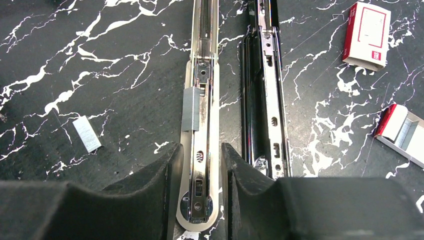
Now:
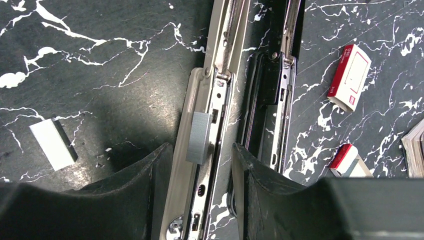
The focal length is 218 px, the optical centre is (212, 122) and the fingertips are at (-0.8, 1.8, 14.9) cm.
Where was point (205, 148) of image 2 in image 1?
[195, 116]
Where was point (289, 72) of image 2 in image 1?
[272, 40]
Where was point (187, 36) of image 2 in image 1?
[179, 41]
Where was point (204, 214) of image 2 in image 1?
[206, 179]
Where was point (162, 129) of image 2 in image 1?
[168, 116]
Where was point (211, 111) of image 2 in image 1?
[198, 86]
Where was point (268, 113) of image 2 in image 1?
[260, 81]
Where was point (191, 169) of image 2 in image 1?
[189, 138]
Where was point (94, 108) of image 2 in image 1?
[115, 106]
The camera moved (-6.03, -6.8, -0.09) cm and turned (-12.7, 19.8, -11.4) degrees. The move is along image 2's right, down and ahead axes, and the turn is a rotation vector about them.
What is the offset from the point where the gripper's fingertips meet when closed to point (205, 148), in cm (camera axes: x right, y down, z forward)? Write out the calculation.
In image 1: (195, 116)
Lens distortion: small
With the camera's turn undone = (195, 116) rotated by (12.7, -19.8, 11.4) degrees = (119, 51)
Shift in y = 51 − 148 = -97 px
Pixels from centre = 51 − 122 = -71 px
Depth = (focal length × move down − pixels from centre × move ahead) ÷ shift = (218 × (-6.8) − (-71) × (-0.09)) ÷ (-97) = (-1482.4 − 6.39) ÷ (-97) = -1488.79 ÷ (-97) = 15.3 cm
Right of the camera = (x − centre x) × depth ÷ focal length = (205 − 212) × 15.3 ÷ 218 = -0.5 cm
Down from the camera = (y − centre y) × depth ÷ focal length = (148 − 122) × 15.3 ÷ 218 = 1.8 cm
Offset = (right, down, depth) − fingertips = (-0.5, 1.8, 15.3) − (-0.8, 1.8, 14.9) = (0.3, 0.0, 0.4) cm
Between the fingers? yes
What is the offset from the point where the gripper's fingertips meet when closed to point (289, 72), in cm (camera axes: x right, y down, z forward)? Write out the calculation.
In image 1: (272, 40)
Lens distortion: small
With the camera's turn undone = (272, 40) rotated by (12.7, -19.8, 11.4) degrees = (218, -8)
Shift in y = -8 − 72 = -80 px
Pixels from centre = -8 − 122 = -130 px
Depth = (focal length × move down − pixels from centre × move ahead) ÷ shift = (218 × (-6.8) − (-130) × (-0.09)) ÷ (-80) = (-1482.4 − 11.7) ÷ (-80) = -1494.1 ÷ (-80) = 18.7 cm
Right of the camera = (x − centre x) × depth ÷ focal length = (289 − 212) × 18.7 ÷ 218 = 6.6 cm
Down from the camera = (y − centre y) × depth ÷ focal length = (72 − 122) × 18.7 ÷ 218 = -4.3 cm
Offset = (right, down, depth) − fingertips = (6.6, -4.3, 18.7) − (-0.8, 1.8, 14.9) = (7.4, -6.1, 3.8) cm
Between the fingers? no
